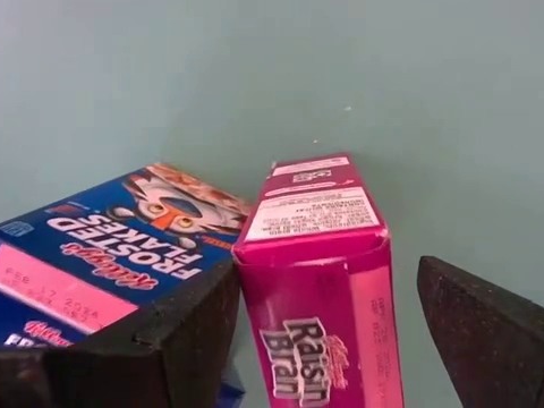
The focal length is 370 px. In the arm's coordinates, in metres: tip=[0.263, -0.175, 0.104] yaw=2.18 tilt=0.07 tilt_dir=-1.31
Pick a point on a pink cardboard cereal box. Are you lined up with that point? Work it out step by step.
Pink cardboard cereal box: at (312, 249)
Going straight down, the gripper lands at: (330, 272)
Error right in the image ≈ -0.006 m
Error up in the image ≈ 0.013 m
Image right, in the arm's axes = (cos(yaw), sin(yaw)) = (cos(2.18), sin(2.18)) = (-0.572, 0.820)
Image up, in the arm's axes = (-sin(yaw), cos(yaw)) = (-0.820, -0.572)
Move = error right · image right + error up · image up = -0.006 · (-0.572, 0.820) + 0.013 · (-0.820, -0.572) = (-0.007, -0.012) m
New position = tip + move = (0.263, -0.175) + (-0.007, -0.012) = (0.256, -0.187) m
Distance to move = √((-0.007)² + (-0.012)²) = 0.014 m
Lined up (within 0.02 m)? 0.014 < 0.02, so yes
